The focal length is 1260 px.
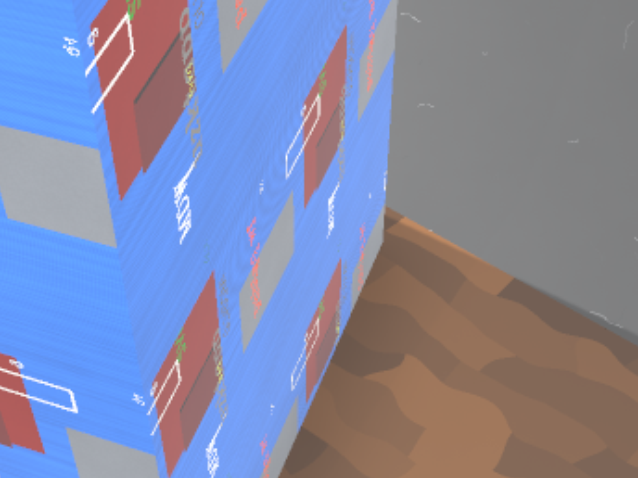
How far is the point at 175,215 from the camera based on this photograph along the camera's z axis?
0.28 metres

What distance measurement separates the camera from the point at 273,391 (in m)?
0.42

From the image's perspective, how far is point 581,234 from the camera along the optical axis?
0.54 meters

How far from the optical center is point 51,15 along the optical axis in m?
0.21

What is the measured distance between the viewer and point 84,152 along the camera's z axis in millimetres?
238
